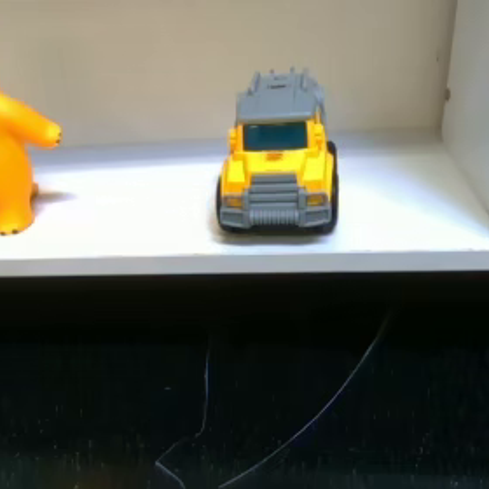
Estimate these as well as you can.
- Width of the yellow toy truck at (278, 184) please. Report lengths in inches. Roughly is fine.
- 2 inches
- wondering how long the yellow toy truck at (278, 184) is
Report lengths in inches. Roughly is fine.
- 3 inches
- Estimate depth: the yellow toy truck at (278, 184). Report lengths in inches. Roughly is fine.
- 11 inches
